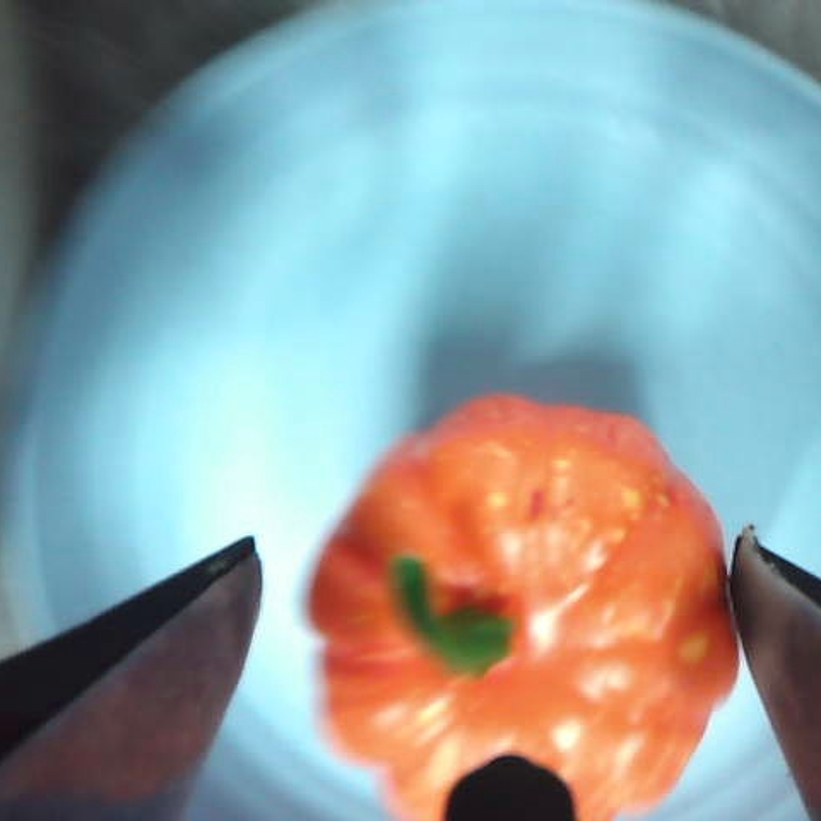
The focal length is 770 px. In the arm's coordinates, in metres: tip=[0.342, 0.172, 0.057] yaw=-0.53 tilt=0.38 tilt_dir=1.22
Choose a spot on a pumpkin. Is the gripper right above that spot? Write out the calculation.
Pumpkin: at (527, 616)
Spot straight below the gripper: (497, 557)
Error right in the image: about 0.005 m
Error up in the image: about -0.007 m
Image right, in the arm's axes = (cos(yaw), sin(yaw)) = (cos(-0.53), sin(-0.53)) = (0.863, -0.506)
Image up, in the arm's axes = (-sin(yaw), cos(yaw)) = (0.506, 0.863)
Move = error right * image right + error up * image up = 0.005 * (0.863, -0.506) + (-0.007) * (0.506, 0.863) = (0.001, -0.009) m
Target = tip + move = (0.342, 0.172) + (0.001, -0.009) = (0.343, 0.163) m
Length of the move = sqrt(0.001^2 + (-0.009)^2) = 0.009 m
Lined up (within 0.02 m)? 0.009 < 0.02, so yes
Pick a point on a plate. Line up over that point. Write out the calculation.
Plate: at (502, 259)
Spot straight below the gripper: (497, 557)
Error right in the image: about -0.003 m
Error up in the image: about 0.060 m
Image right, in the arm's axes = (cos(yaw), sin(yaw)) = (cos(-0.53), sin(-0.53)) = (0.863, -0.506)
Image up, in the arm's axes = (-sin(yaw), cos(yaw)) = (0.506, 0.863)
Move = error right * image right + error up * image up = -0.003 * (0.863, -0.506) + 0.060 * (0.506, 0.863) = (0.028, 0.053) m
Target = tip + move = (0.342, 0.172) + (0.028, 0.053) = (0.370, 0.225) m
Length of the move = sqrt(0.028^2 + 0.053^2) = 0.060 m
Lined up before moving (within 0.02 m)? 0.060 >= 0.02, so no
